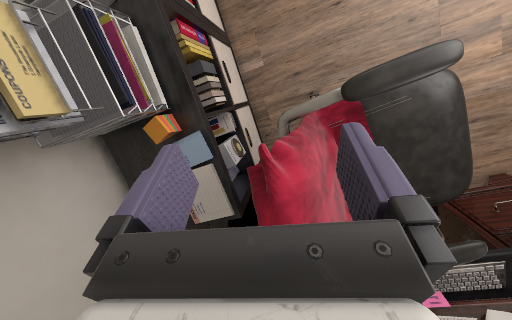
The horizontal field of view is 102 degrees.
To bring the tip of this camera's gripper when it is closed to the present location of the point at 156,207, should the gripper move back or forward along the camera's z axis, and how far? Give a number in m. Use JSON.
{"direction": "back", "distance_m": 0.032}

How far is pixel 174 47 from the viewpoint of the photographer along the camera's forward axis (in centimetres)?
59.6

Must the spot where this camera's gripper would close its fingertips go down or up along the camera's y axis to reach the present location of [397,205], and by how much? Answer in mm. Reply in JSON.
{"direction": "down", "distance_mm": 17}

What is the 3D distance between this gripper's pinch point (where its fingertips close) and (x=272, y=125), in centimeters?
125.6

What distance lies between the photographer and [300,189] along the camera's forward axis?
384 millimetres

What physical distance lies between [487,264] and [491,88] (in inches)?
37.19

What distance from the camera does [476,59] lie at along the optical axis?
106.8 centimetres

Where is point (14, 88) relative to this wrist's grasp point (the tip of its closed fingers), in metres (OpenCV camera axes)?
(-0.401, -0.117, 0.210)

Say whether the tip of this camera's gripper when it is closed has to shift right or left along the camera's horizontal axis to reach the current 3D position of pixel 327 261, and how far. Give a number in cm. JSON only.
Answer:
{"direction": "right", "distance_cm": 1.7}

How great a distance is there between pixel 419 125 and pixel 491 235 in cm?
67.1

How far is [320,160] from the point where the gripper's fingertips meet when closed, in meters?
0.446

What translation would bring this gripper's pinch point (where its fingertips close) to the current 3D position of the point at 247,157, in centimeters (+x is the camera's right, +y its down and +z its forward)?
(-4.6, -1.1, 92.5)

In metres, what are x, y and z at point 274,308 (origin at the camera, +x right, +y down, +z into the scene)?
(0.005, 0.036, 0.050)

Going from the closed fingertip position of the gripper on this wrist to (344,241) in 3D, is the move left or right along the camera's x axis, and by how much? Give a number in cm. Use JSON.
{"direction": "right", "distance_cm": 2.3}

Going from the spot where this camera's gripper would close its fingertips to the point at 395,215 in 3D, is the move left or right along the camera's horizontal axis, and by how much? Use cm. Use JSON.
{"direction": "right", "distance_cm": 4.4}

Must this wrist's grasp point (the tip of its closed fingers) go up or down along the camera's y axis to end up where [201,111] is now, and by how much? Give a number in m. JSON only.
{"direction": "up", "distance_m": 0.152}

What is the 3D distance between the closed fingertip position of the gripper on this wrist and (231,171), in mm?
876

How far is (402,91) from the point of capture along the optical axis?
699mm

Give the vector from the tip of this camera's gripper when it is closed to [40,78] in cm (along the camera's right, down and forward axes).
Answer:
(-40.4, -15.1, 25.4)

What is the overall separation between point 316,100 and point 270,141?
0.806 metres
